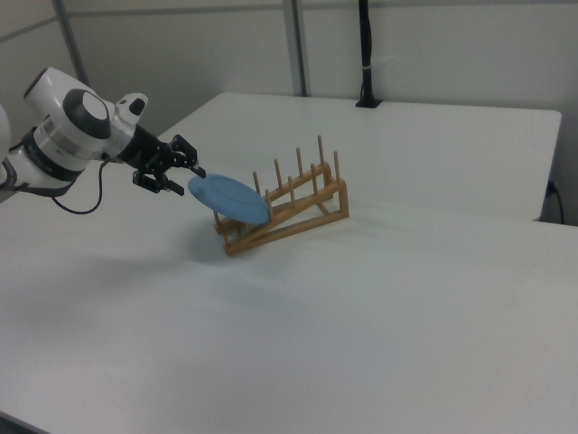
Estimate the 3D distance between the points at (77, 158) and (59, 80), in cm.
14.2
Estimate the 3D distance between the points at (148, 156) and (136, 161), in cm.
2.4
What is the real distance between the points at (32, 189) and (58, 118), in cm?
12.3
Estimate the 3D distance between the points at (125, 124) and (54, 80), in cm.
14.1
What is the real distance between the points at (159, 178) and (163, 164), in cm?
4.2
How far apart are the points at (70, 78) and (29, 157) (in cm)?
16.2
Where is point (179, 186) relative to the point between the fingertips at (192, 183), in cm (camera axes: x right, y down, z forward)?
-3.1, 0.7, 1.0
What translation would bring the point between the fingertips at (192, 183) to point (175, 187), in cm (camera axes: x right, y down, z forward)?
-3.6, 1.0, -0.2
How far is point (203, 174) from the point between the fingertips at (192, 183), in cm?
3.8
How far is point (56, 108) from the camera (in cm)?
87.5
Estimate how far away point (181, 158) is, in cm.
109.6
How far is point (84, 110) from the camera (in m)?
0.874
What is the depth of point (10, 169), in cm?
82.1
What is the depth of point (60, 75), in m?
0.929
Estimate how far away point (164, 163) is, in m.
1.076
